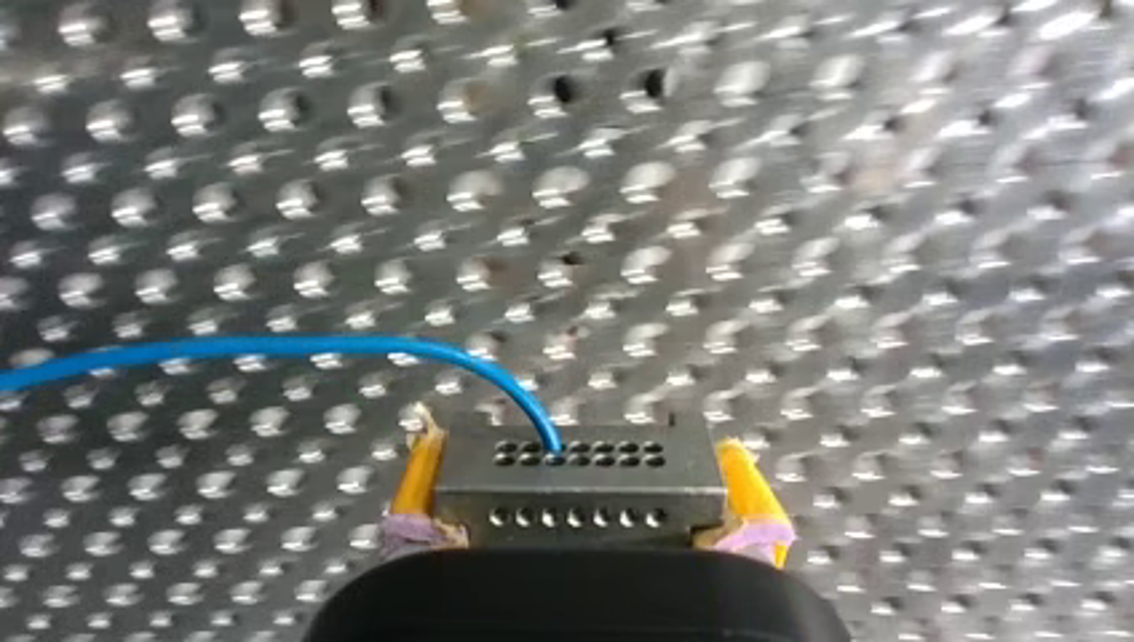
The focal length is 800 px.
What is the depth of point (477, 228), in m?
0.190
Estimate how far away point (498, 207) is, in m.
0.188
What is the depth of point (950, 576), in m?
0.232
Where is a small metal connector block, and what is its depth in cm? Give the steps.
Pixel: (627, 490)
Opposite edges: (439, 483), (723, 486)
Size in the image = √((723 − 439)² + (486 − 483)²) = 284 px
Physical size ≈ 4.3 cm
Distance = focal length × physical size / size in the image = 800 × 4.3 / 284 = 12.1 cm
